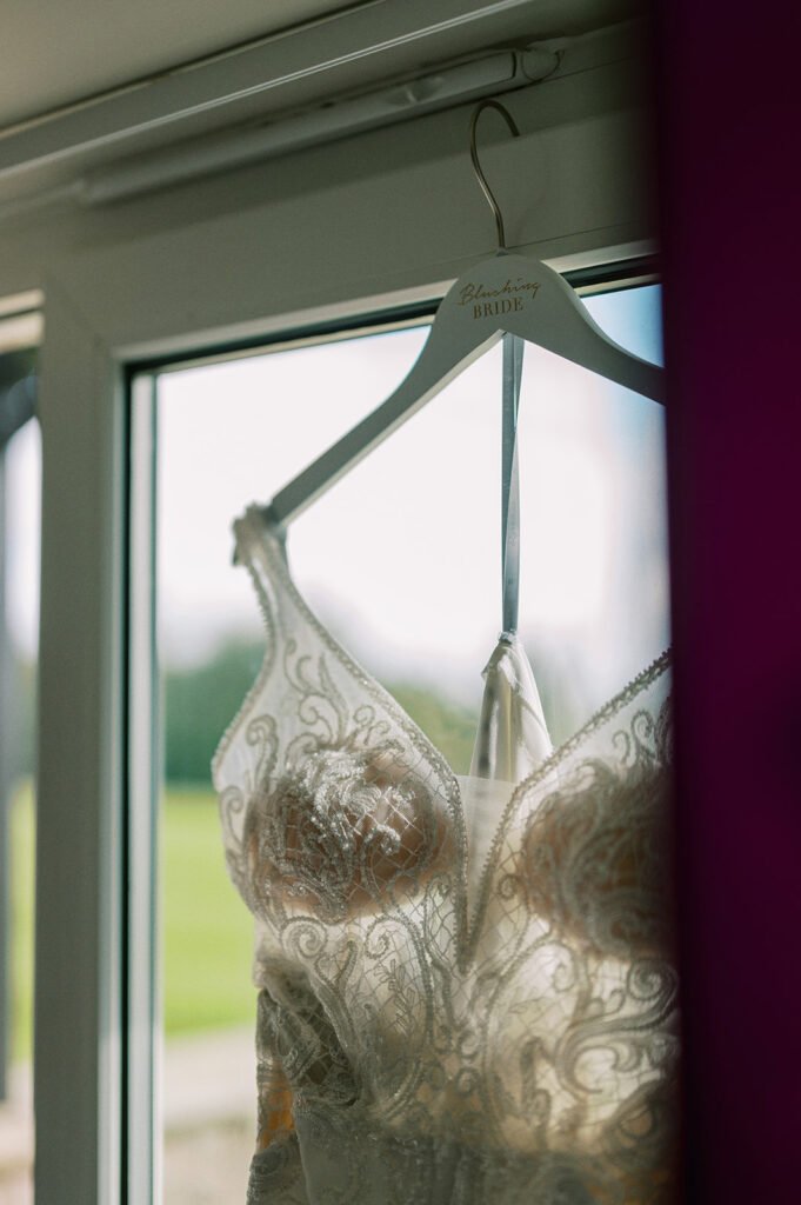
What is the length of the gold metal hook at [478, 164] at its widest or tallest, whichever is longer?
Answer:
My estimate is 0.11 metres.
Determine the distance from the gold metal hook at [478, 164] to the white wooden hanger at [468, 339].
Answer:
Roughly 0.15 metres.
